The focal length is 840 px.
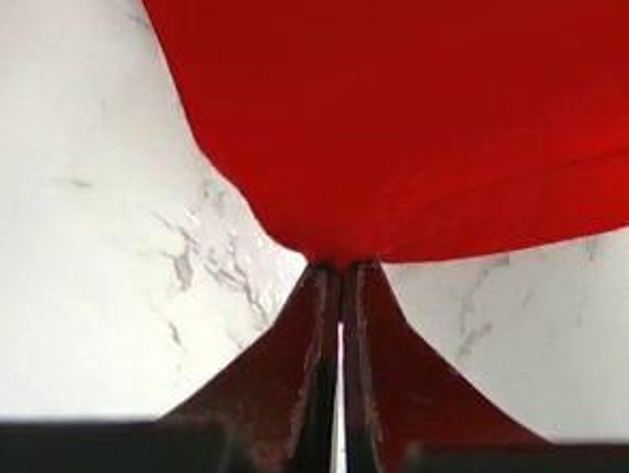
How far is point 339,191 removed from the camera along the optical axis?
227 mm

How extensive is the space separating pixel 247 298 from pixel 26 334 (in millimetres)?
67

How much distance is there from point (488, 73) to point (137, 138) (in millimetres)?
100

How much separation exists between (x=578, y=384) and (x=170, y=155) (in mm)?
152

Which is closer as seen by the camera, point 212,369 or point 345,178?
point 345,178

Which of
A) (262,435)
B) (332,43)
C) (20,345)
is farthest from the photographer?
(20,345)

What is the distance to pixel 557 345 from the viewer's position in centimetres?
27.2

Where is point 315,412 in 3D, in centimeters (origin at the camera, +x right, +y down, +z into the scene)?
(0.0, 1.7, 8.6)

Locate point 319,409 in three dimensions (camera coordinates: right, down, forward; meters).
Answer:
(0.001, 0.018, 0.087)

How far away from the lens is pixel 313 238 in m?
0.237

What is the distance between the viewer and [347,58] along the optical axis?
213mm

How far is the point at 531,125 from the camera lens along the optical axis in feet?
0.737

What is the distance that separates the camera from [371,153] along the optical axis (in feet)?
0.732

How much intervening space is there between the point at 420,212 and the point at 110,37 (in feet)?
0.321

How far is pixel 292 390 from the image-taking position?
0.291 ft

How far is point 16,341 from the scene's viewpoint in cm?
26.1

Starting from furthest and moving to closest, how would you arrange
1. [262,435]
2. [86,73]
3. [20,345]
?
[20,345]
[86,73]
[262,435]

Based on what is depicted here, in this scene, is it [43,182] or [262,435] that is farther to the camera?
[43,182]

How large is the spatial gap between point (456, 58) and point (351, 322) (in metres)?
0.124

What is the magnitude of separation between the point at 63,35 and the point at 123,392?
0.112m

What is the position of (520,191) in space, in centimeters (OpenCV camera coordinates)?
(5.8, -1.3, 23.4)

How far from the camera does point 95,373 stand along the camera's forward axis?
10.49 inches

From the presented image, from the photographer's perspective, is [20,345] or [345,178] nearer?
[345,178]
